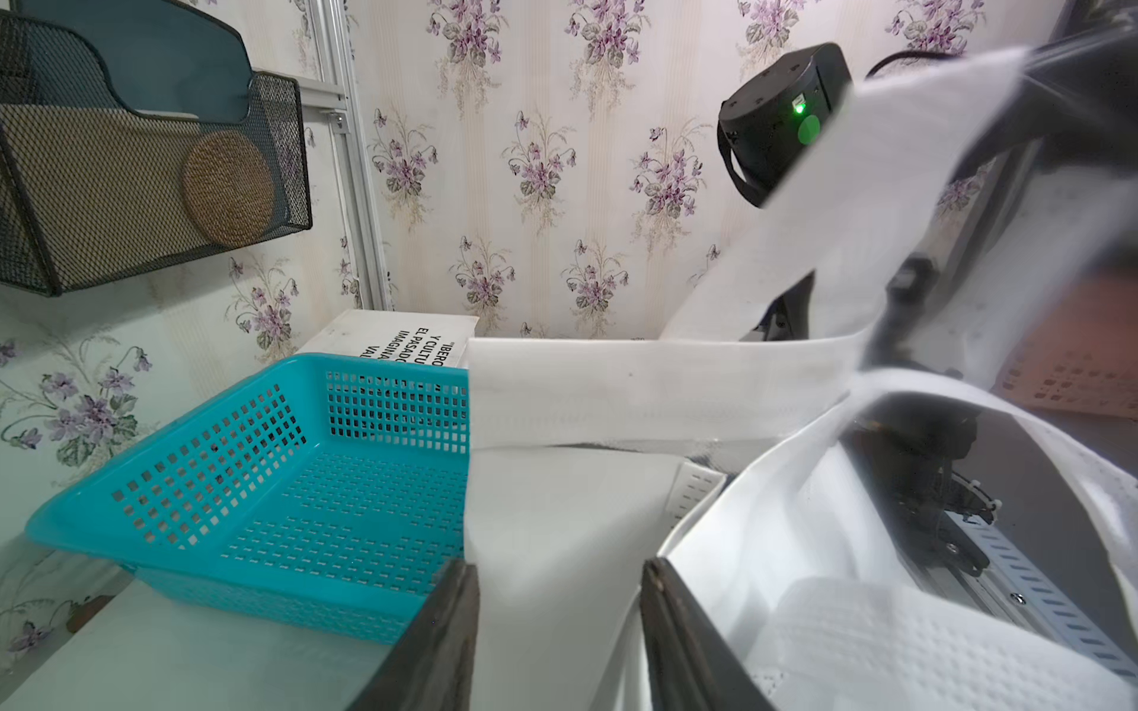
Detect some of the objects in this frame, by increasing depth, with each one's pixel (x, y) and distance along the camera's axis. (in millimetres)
- round woven coaster: [228, 190], 371 mm
- teal plastic basket: [322, 492], 433 mm
- white printed book: [430, 339], 582 mm

